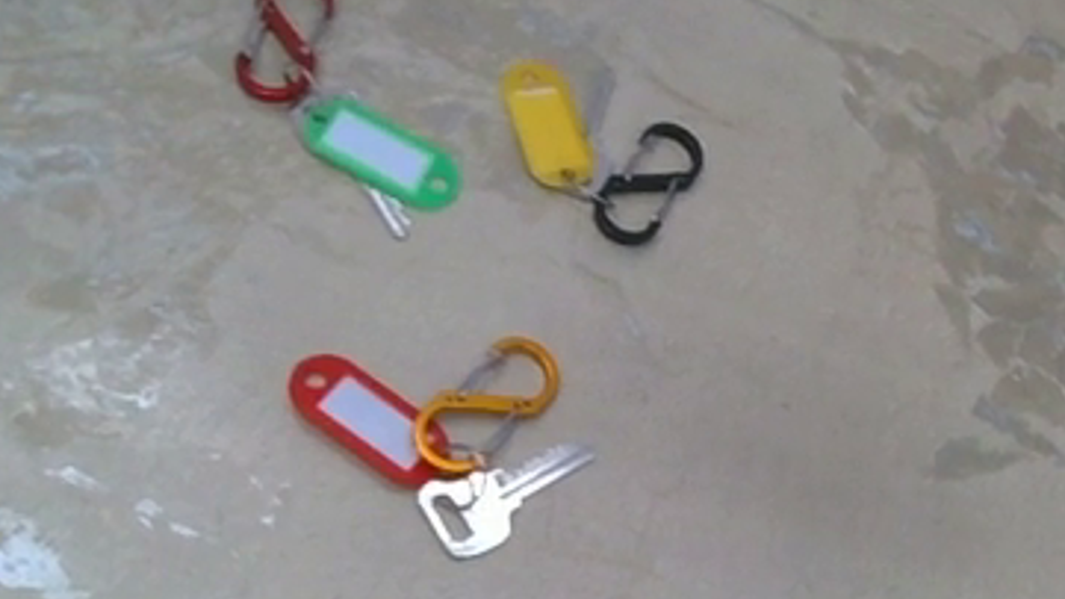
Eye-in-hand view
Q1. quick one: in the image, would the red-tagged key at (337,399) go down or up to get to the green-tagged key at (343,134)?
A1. up

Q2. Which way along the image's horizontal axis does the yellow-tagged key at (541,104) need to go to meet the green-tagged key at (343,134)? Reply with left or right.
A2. left

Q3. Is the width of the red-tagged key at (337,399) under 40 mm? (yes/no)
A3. yes

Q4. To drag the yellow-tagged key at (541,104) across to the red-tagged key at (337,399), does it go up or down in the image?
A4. down

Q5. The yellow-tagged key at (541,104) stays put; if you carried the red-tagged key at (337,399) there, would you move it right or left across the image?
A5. right

